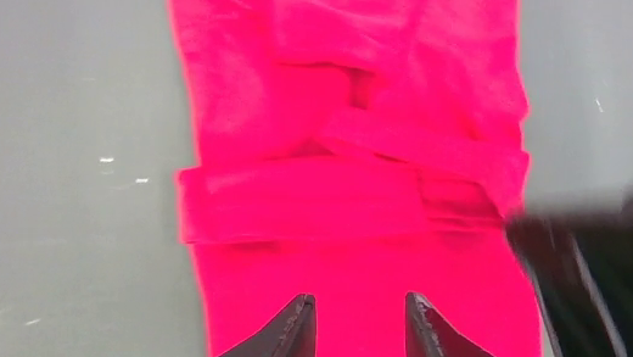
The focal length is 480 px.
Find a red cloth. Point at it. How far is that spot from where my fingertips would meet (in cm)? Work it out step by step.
Where the fingertips would meet: pixel (358, 305), depth ~ 14.9 cm
Red cloth: pixel (358, 98), depth ~ 26.8 cm
Forward = object depth - fingertip depth = 26.8 - 14.9 = 11.9 cm
Right of the fingertips ~ 0.1 cm
Down from the fingertips ~ -10.2 cm
Straight-line distance = sqrt(forward**2 + right**2 + down**2) = sqrt(11.9**2 + 0.1**2 + (-10.2)**2) = 15.7 cm
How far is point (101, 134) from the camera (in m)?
0.256
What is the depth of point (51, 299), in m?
0.247
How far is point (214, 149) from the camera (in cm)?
25.9
